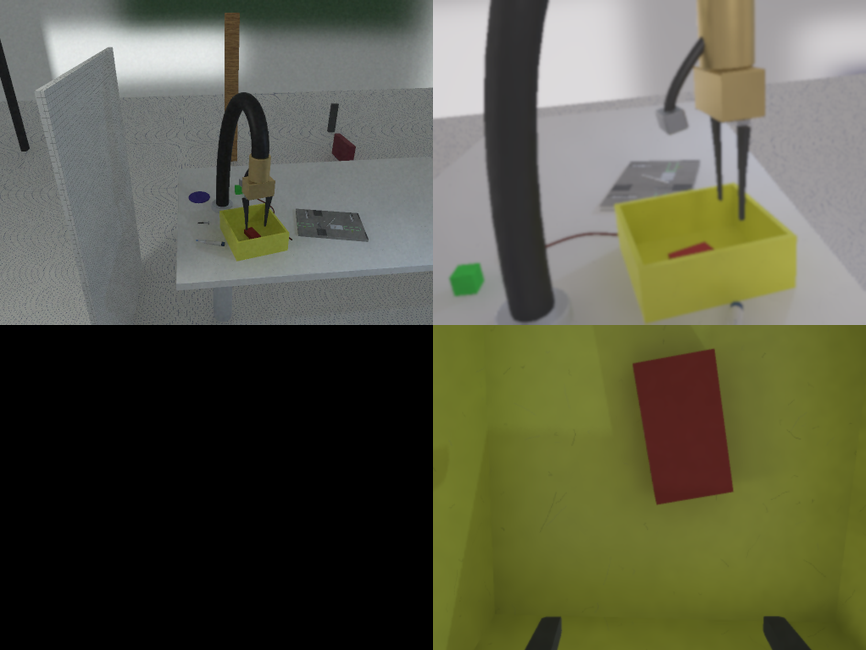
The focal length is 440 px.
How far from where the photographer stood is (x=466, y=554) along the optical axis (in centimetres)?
17.4

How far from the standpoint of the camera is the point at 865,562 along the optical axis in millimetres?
197

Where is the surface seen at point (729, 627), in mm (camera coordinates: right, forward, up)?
(38, 215, -66)

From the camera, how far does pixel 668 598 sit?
0.22 m

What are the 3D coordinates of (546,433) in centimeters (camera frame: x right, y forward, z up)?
(-4.6, 19.7, 2.4)

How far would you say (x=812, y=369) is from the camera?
196mm

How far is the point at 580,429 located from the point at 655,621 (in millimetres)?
99

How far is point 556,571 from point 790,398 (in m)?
0.13

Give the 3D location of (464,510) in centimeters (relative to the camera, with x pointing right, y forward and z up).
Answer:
(-7.2, 17.0, -0.9)

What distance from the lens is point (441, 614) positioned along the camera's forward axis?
0.15m

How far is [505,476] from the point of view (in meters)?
0.20

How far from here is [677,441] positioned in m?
0.18

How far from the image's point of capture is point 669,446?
0.604 feet

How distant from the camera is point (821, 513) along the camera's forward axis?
211mm

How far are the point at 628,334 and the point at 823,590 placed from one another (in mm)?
151
